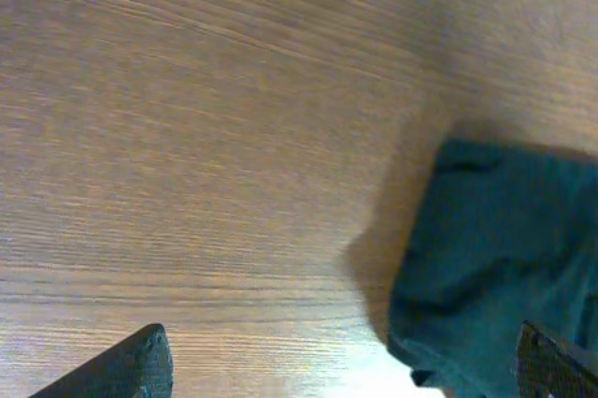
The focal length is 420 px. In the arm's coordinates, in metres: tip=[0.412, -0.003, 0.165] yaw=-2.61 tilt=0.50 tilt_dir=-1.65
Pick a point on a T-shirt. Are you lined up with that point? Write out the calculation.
T-shirt: at (516, 285)
Spot straight below the gripper: (259, 235)
Gap right in the image ~ 0.171 m
Gap up in the image ~ -0.036 m
Image right, in the arm's axes = (cos(yaw), sin(yaw)) = (cos(-2.61), sin(-2.61)) = (-0.862, -0.507)
Image up, in the arm's axes = (-sin(yaw), cos(yaw)) = (0.507, -0.862)
Move = gap right * image right + gap up * image up = 0.171 * (-0.862, -0.507) + (-0.036) * (0.507, -0.862) = (-0.166, -0.056) m
New position = tip + move = (0.412, -0.003) + (-0.166, -0.056) = (0.246, -0.059) m
Distance to move = sqrt((-0.166)**2 + (-0.056)**2) = 0.175 m
Lined up (within 0.02 m)? 0.175 >= 0.02, so no
